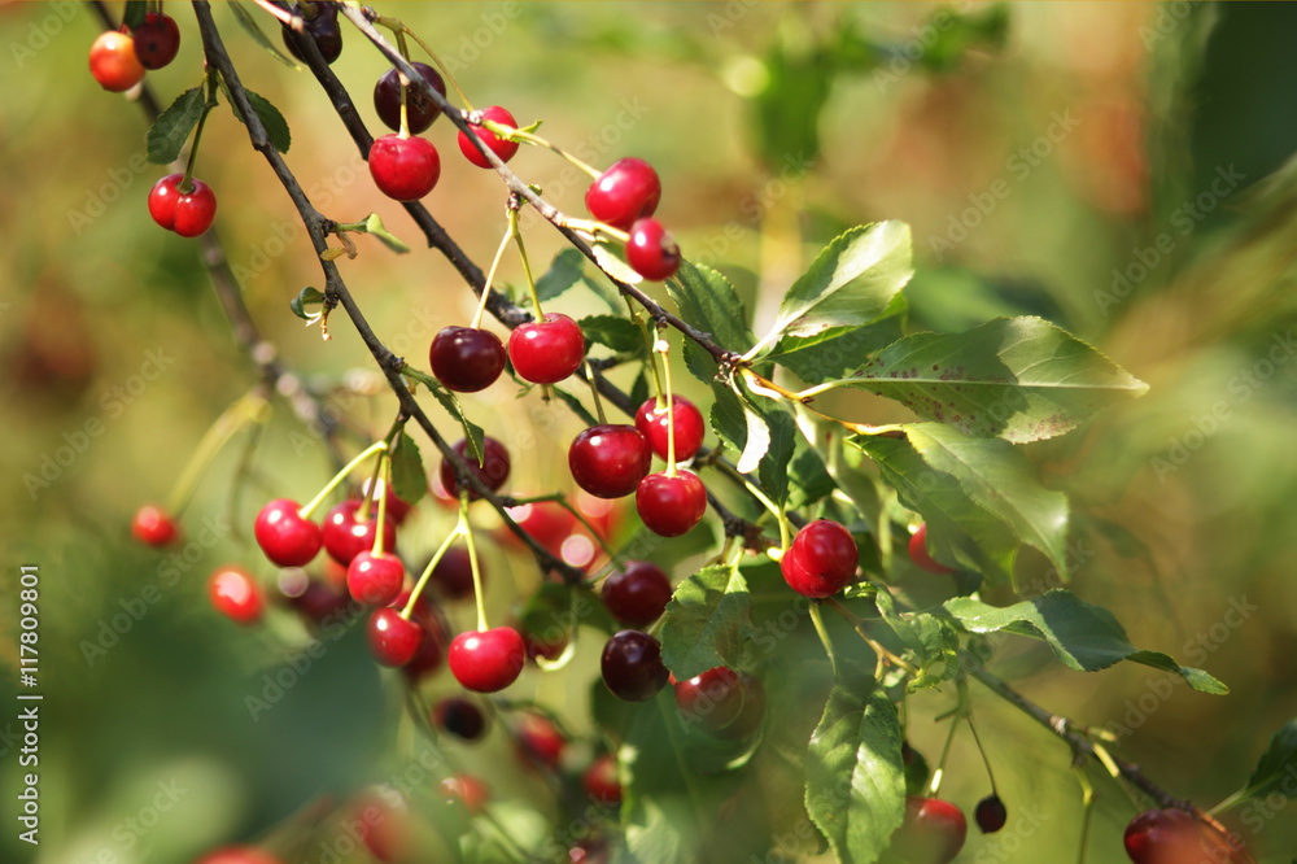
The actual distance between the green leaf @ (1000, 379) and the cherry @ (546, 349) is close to 10 cm.
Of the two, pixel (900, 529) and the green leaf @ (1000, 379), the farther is pixel (900, 529).
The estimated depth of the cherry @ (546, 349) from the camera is 23 cm.
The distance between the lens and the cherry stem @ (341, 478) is 27 cm.
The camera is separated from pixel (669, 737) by 29 cm.
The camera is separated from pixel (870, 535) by 27 cm.
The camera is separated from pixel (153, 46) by 27 cm.
